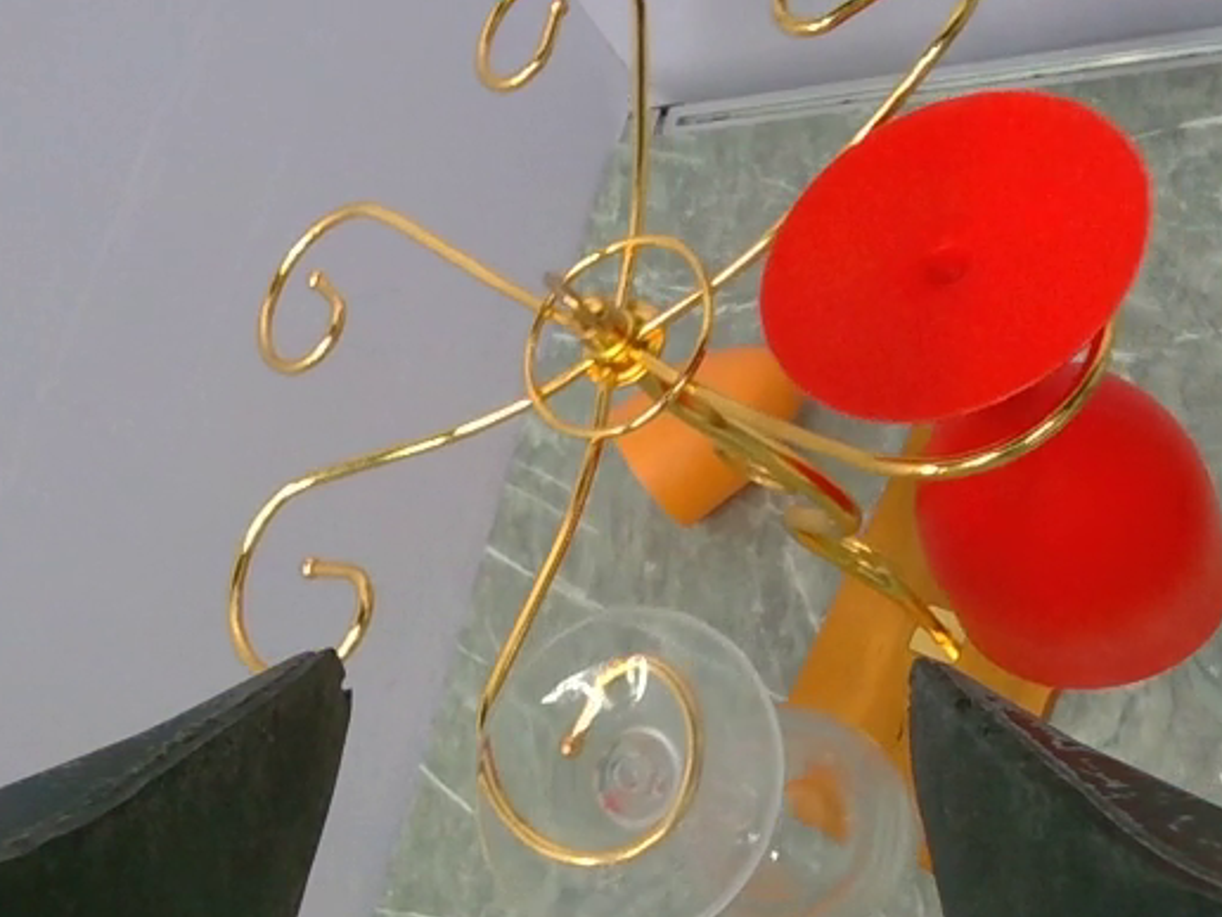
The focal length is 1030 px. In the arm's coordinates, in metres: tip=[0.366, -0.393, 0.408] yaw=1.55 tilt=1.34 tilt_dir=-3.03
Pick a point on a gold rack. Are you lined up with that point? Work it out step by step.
Gold rack: at (619, 328)
Where the gripper would land, going straight down: (788, 766)
Gap right in the image: about -0.039 m
Gap up in the image: about 0.113 m
Image right, in the arm's axes = (cos(yaw), sin(yaw)) = (cos(1.55), sin(1.55)) = (0.021, 1.000)
Image up, in the arm's axes = (-sin(yaw), cos(yaw)) = (-1.000, 0.021)
Move = gap right * image right + gap up * image up = -0.039 * (0.021, 1.000) + 0.113 * (-1.000, 0.021) = (-0.114, -0.037) m
New position = tip + move = (0.366, -0.393) + (-0.114, -0.037) = (0.252, -0.430) m
Length of the move = sqrt((-0.114)^2 + (-0.037)^2) = 0.120 m
Lined up (within 0.02 m)? 0.120 >= 0.02, so no
